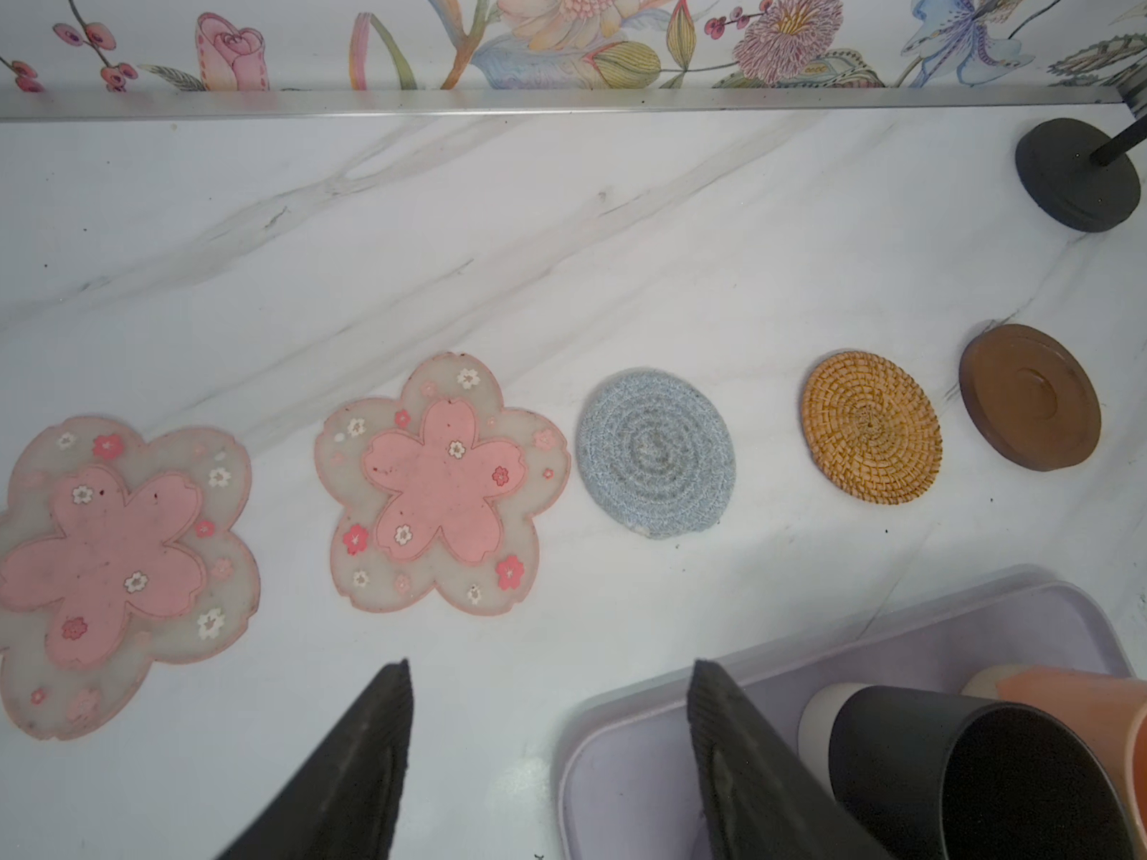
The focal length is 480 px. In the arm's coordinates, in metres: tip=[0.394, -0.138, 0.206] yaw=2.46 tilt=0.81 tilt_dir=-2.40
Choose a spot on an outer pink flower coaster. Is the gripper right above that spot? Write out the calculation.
Outer pink flower coaster: at (107, 577)
Spot straight below the gripper: (502, 628)
Error right in the image: about -0.210 m
Error up in the image: about 0.025 m
Image right, in the arm's axes = (cos(yaw), sin(yaw)) = (cos(2.46), sin(2.46)) = (-0.777, 0.630)
Image up, in the arm's axes = (-sin(yaw), cos(yaw)) = (-0.630, -0.777)
Move = error right * image right + error up * image up = -0.210 * (-0.777, 0.630) + 0.025 * (-0.630, -0.777) = (0.147, -0.152) m
Target = tip + move = (0.394, -0.138) + (0.147, -0.152) = (0.541, -0.290) m
Distance to move = sqrt(0.147^2 + (-0.152)^2) = 0.211 m
Lined up (within 0.02 m)? 0.211 >= 0.02, so no
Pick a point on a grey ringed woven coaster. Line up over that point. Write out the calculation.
Grey ringed woven coaster: at (657, 458)
Spot straight below the gripper: (502, 628)
Error right in the image: about 0.097 m
Error up in the image: about 0.095 m
Image right, in the arm's axes = (cos(yaw), sin(yaw)) = (cos(2.46), sin(2.46)) = (-0.777, 0.630)
Image up, in the arm's axes = (-sin(yaw), cos(yaw)) = (-0.630, -0.777)
Move = error right * image right + error up * image up = 0.097 * (-0.777, 0.630) + 0.095 * (-0.630, -0.777) = (-0.135, -0.013) m
Target = tip + move = (0.394, -0.138) + (-0.135, -0.013) = (0.259, -0.151) m
Distance to move = sqrt((-0.135)^2 + (-0.013)^2) = 0.136 m
Lined up already (within 0.02 m)? 0.136 >= 0.02, so no
